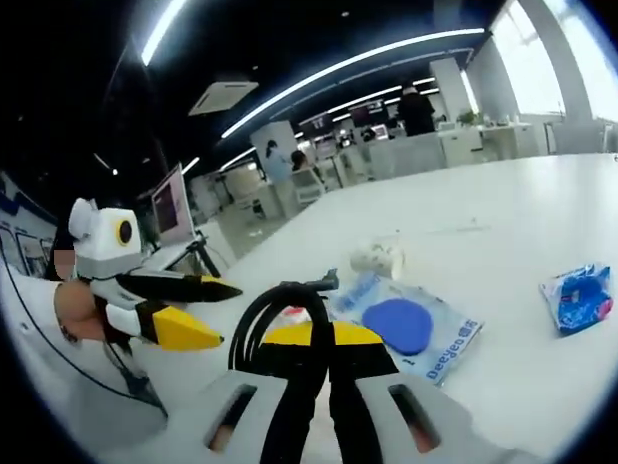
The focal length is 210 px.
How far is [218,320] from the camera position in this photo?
0.42 metres

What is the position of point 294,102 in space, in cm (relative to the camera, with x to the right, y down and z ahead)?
(-39.0, -323.1, 459.3)

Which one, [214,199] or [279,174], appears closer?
[279,174]

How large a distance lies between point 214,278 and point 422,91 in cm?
592.5

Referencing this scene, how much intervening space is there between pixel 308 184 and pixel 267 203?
182.7 centimetres

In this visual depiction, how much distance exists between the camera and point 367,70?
147.70 inches

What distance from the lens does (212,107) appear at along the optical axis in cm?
282.3

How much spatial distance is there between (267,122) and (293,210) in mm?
2635

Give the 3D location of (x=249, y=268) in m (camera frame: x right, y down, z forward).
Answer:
(-0.186, 0.114, 0.638)

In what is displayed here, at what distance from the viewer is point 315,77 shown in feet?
10.98

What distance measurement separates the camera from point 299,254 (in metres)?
0.60

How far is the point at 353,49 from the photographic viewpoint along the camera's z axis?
2.67m

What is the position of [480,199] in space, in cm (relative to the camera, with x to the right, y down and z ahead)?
(48.0, -8.9, 44.7)

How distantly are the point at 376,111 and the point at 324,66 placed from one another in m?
1.47

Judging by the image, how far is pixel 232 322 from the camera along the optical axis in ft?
1.32

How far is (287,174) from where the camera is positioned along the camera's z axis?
3.48 meters

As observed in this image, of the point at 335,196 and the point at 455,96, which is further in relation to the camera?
the point at 455,96

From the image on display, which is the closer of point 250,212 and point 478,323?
point 478,323

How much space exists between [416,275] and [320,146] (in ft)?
11.69

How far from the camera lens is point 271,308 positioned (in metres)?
0.15

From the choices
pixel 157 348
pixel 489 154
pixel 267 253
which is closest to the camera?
pixel 157 348

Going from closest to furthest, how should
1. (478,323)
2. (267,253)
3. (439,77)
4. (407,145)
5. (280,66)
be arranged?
1. (478,323)
2. (267,253)
3. (407,145)
4. (280,66)
5. (439,77)

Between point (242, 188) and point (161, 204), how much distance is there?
15.099ft
